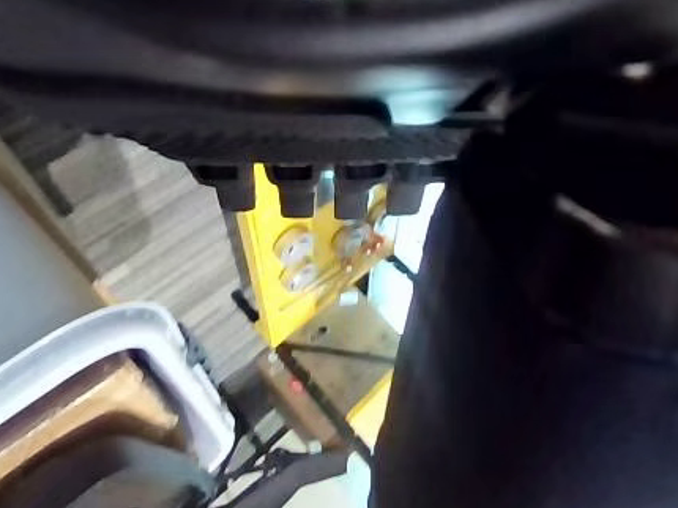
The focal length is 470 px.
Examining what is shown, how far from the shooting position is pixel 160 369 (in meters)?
0.343

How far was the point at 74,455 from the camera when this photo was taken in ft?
1.073

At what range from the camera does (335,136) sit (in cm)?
6.7

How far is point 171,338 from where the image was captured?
1.085 feet

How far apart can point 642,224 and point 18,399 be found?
342 mm

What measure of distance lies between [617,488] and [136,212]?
45.05 inches

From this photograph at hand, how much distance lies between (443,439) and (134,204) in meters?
1.113

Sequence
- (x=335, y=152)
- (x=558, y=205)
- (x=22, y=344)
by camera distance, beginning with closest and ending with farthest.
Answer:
(x=558, y=205), (x=335, y=152), (x=22, y=344)

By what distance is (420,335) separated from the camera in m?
0.062

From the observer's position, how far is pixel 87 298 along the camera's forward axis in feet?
1.029

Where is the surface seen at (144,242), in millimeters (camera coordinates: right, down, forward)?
(-484, -28, 1153)

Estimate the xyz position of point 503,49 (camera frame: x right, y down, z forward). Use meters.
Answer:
(0.017, -0.021, 0.050)

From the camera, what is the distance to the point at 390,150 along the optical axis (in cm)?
7.3

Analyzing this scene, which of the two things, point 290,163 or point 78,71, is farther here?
point 290,163

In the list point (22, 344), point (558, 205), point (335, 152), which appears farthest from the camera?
point (22, 344)

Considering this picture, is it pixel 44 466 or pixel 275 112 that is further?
pixel 44 466

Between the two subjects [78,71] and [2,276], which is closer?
[78,71]

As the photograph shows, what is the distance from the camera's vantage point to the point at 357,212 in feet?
0.412

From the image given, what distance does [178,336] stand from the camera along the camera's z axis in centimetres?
33.8

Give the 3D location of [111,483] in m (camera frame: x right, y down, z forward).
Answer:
(-0.158, 0.160, 0.325)

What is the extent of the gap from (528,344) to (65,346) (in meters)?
0.314

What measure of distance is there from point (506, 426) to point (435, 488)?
0.052 feet

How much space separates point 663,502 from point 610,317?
0.023 meters
